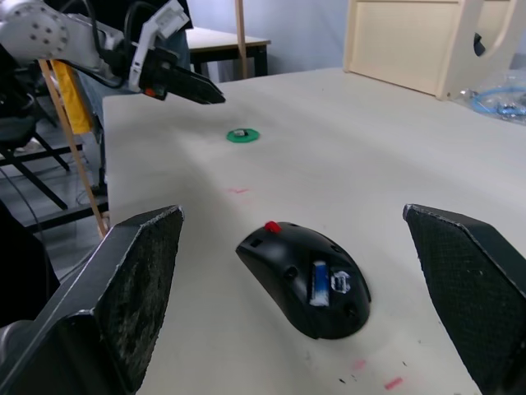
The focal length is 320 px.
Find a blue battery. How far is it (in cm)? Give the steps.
Pixel: (320, 284)
Opposite edges: (319, 260), (319, 306)
Apparent span = 306 - 260 = 46 px
Physical span ≈ 3.0 cm
Distance from the camera = focal length × physical span / apparent span = 320 × 3.0 / 46 = 20.9 cm
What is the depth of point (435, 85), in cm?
64.8
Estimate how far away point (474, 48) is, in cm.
58.3
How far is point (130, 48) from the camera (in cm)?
40.1
